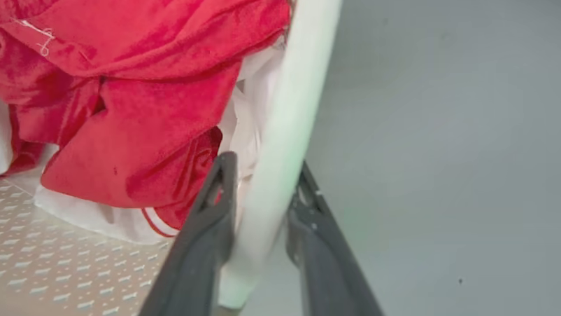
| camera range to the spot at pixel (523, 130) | 27.0cm |
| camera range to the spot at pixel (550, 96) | 26.9cm |
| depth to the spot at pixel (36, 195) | 23.4cm |
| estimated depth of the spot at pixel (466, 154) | 26.7cm |
